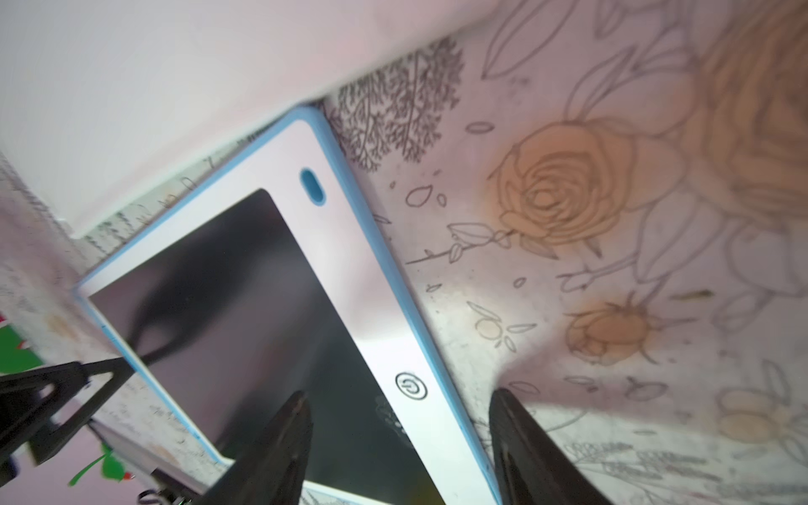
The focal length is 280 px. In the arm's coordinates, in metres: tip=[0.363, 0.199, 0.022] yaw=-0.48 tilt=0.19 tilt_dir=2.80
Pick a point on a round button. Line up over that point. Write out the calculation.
Round button: at (411, 386)
Spot straight below the gripper: (406, 385)
Gap right in the picture: about 0.002 m
Gap up in the picture: about 0.000 m
Picture right, in the arm's axes = (cos(yaw), sin(yaw)) = (cos(-0.48), sin(-0.48)) = (0.887, -0.462)
Picture up, in the arm's axes = (-sin(yaw), cos(yaw)) = (0.462, 0.887)
Move = gap right * picture right + gap up * picture up = 0.002 * (0.887, -0.462) + 0.000 * (0.462, 0.887) = (0.002, -0.001) m
New position = tip + move = (0.363, 0.199) + (0.002, -0.001) = (0.365, 0.198) m
Distance to move = sqrt(0.002^2 + (-0.001)^2) = 0.002 m
Lined up before moving (within 0.02 m)? 0.002 < 0.02, so yes
